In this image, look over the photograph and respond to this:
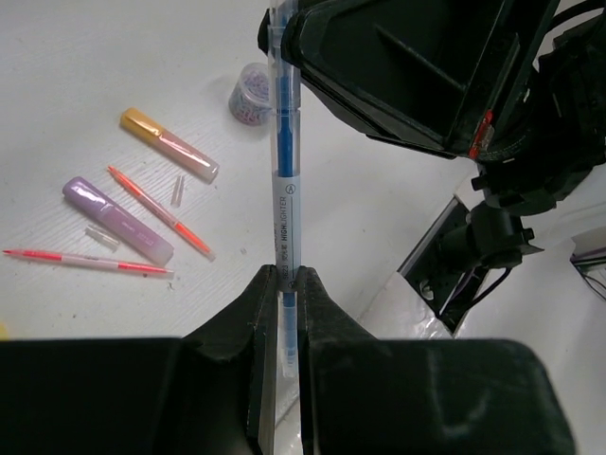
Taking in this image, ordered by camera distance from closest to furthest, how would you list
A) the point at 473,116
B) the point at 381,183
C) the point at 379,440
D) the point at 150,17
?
the point at 379,440, the point at 473,116, the point at 150,17, the point at 381,183

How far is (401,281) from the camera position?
0.518 meters

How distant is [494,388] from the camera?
0.032 meters

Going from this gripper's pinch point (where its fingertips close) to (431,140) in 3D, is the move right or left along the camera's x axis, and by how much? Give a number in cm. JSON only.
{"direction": "right", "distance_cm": 5.6}

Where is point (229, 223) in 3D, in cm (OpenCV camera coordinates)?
(-8.9, -1.1, 43.3)

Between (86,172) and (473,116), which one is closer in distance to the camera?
(473,116)

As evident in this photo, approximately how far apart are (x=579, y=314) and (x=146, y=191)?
0.769 metres

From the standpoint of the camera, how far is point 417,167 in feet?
2.015

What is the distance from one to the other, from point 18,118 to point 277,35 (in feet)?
1.262

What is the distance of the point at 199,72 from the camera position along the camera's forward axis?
478 mm

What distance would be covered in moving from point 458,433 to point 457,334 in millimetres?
562

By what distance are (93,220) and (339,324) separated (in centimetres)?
35.8

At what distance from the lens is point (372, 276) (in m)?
0.503

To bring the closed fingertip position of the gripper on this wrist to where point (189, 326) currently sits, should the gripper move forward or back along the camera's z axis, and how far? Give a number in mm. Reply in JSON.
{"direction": "forward", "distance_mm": 229}

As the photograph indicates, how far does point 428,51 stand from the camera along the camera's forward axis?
144 millimetres

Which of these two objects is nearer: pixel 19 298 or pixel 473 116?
pixel 473 116

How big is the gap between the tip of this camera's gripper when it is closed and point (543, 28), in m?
0.143

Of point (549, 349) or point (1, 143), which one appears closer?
point (1, 143)

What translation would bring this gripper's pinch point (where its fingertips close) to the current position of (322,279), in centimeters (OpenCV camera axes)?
(2.7, 4.2, 31.7)

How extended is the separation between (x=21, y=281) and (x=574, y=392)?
31.01 inches

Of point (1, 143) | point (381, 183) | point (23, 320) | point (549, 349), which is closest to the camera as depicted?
point (23, 320)

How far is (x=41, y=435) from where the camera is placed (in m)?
0.030

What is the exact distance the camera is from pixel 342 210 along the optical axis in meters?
0.514

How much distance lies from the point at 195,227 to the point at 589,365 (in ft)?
2.338

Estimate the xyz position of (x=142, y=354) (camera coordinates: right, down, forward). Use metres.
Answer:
(-0.015, 0.011, 0.034)

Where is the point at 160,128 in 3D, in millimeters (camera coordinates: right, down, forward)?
(-163, -117, 415)

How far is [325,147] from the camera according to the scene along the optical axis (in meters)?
0.536
